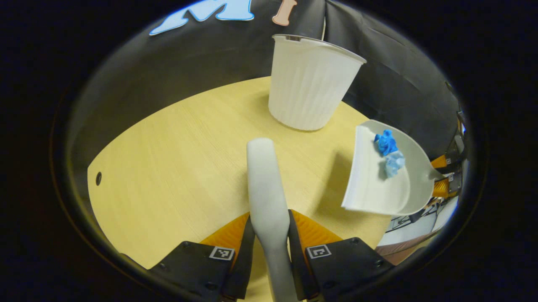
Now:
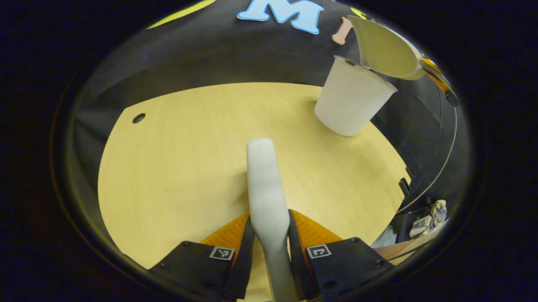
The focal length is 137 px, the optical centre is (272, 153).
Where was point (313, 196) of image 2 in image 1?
hidden
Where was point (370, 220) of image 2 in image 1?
hidden
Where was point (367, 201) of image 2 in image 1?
hidden
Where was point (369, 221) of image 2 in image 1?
hidden
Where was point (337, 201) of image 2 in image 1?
hidden
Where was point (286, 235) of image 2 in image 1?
on the gripper
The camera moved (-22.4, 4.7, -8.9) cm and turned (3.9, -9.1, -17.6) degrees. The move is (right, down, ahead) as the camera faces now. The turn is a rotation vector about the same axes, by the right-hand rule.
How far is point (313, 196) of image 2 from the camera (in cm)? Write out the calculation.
In image 1: hidden, so can't triangulate
Estimated depth ~ 28.9 cm
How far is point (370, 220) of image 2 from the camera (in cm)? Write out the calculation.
In image 1: hidden, so can't triangulate
Estimated depth ~ 26.2 cm
